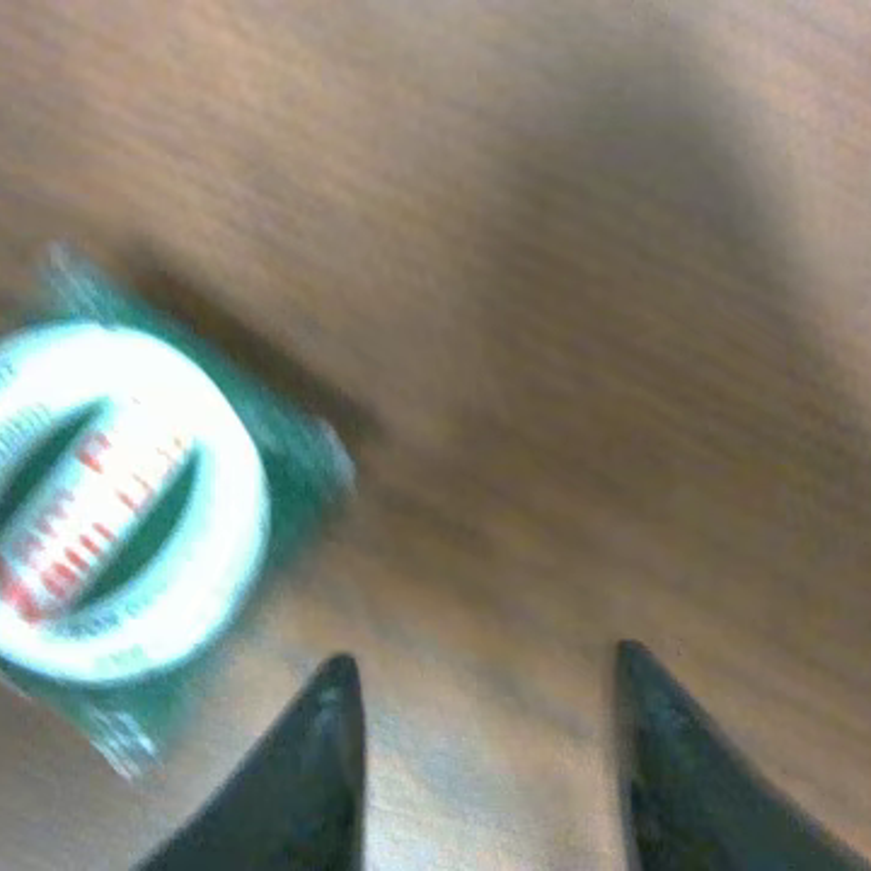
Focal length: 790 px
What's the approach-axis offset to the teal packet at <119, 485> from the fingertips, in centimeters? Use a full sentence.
The axial distance from the jaws to the teal packet at <119, 485> is 4.4 centimeters.
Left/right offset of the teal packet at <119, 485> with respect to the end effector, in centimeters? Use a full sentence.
Lining my fingers up with the teal packet at <119, 485> takes a sideways move of 5.9 centimeters to the left.
